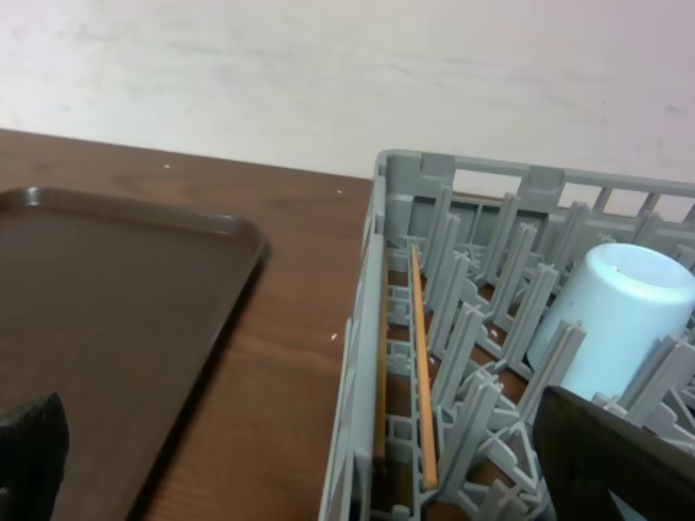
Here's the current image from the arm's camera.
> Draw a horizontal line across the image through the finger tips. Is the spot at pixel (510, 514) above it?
no
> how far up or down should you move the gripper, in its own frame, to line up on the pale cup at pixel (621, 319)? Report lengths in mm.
65mm down
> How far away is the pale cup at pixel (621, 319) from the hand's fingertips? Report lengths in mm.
239mm
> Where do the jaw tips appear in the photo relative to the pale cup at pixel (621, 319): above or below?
below
